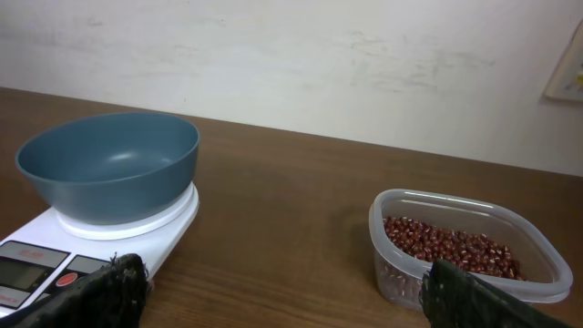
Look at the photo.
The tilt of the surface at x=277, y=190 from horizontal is 0°.
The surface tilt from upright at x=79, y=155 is 16°.
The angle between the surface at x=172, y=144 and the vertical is 16°.
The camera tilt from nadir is 61°.
